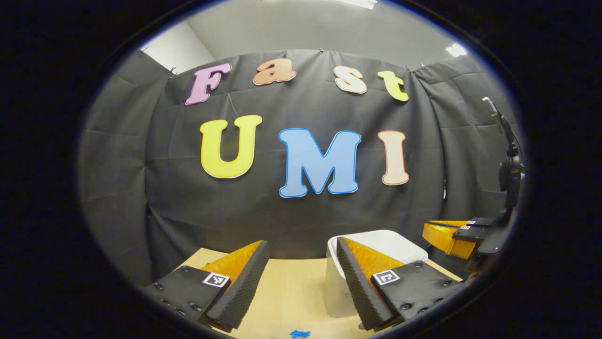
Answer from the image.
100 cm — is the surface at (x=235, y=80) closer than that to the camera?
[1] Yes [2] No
[1]
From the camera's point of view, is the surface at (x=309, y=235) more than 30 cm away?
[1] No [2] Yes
[2]
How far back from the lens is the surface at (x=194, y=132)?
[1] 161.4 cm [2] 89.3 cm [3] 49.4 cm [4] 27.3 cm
[3]
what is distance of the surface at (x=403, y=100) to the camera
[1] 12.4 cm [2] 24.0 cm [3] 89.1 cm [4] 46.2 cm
[4]
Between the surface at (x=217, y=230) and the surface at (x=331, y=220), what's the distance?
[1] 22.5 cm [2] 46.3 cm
[2]
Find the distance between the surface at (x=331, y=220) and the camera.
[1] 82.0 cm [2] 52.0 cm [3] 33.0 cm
[2]
